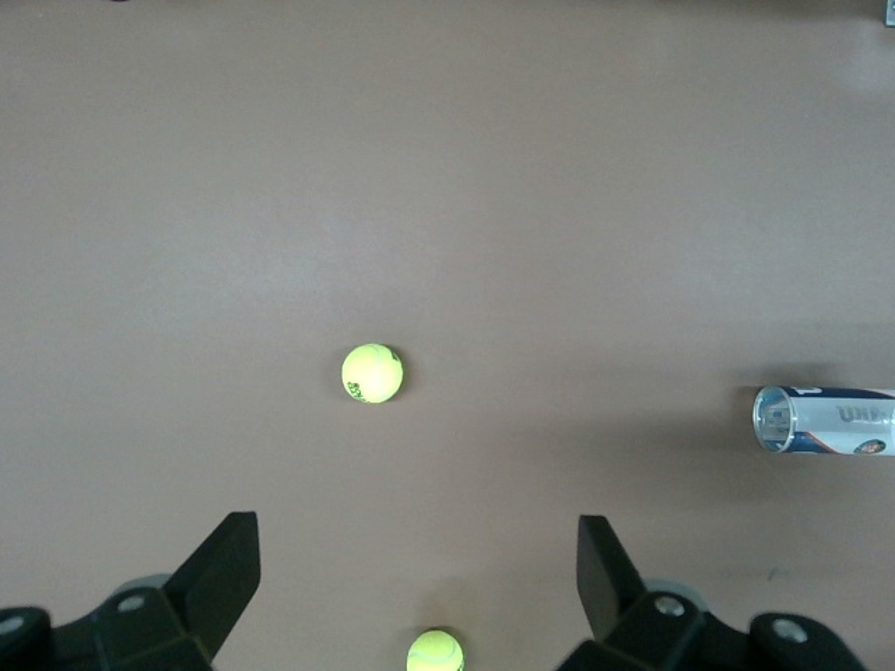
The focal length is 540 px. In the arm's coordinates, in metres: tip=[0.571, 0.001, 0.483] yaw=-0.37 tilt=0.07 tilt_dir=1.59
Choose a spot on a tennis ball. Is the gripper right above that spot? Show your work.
Tennis ball: pixel (371, 369)
Going straight down, the gripper lands at: (454, 383)
Offset right in the image ≈ -0.089 m
Offset up in the image ≈ 0.022 m
Image right, in the arm's axes = (cos(yaw), sin(yaw)) = (cos(-0.37), sin(-0.37)) = (0.932, -0.362)
Image up, in the arm's axes = (-sin(yaw), cos(yaw)) = (0.362, 0.932)
Move = offset right * image right + offset up * image up = -0.089 * (0.932, -0.362) + 0.022 * (0.362, 0.932) = (-0.075, 0.053) m
Goal = tip + move = (0.571, 0.001) + (-0.075, 0.053) = (0.496, 0.054) m
Distance to move = sqrt((-0.075)^2 + 0.053^2) = 0.092 m
Lined up (within 0.02 m)? 0.092 >= 0.02, so no
